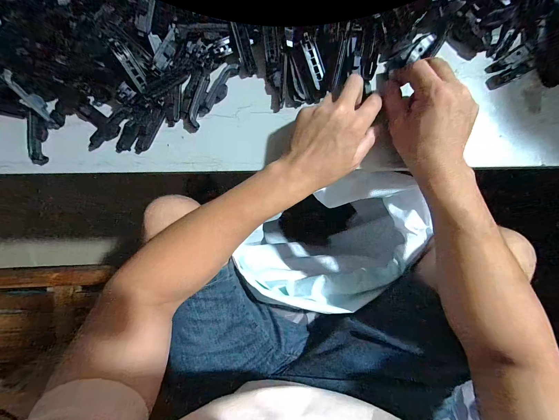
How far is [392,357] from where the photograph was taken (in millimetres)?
375

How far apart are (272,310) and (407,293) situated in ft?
0.793

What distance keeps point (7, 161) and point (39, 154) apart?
0.049m

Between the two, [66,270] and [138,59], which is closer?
[138,59]

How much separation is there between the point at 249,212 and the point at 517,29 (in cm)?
41.8

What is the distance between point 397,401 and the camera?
0.357 metres

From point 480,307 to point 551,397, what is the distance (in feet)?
0.294

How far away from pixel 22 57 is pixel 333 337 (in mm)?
596

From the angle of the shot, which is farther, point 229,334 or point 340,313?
point 340,313

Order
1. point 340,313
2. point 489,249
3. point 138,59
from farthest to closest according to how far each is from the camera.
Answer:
point 340,313 → point 138,59 → point 489,249

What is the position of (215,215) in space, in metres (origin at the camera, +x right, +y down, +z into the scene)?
(-0.076, 0.006, 0.292)

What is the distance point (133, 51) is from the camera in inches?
12.25

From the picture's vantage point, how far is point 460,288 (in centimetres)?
29.7

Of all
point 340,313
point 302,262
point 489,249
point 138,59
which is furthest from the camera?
point 302,262

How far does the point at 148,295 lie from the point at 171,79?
0.272m

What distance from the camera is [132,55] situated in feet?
1.011

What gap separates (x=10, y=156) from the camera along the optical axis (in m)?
0.352

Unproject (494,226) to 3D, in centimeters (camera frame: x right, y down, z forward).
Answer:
(24.2, 1.9, 27.8)

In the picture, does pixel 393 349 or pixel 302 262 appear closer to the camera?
pixel 393 349

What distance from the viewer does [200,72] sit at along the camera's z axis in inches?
13.22

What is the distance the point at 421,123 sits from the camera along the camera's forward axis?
0.263 m

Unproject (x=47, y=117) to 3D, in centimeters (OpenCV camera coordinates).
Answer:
(-31.8, -12.6, 33.8)

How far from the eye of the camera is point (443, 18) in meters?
0.317
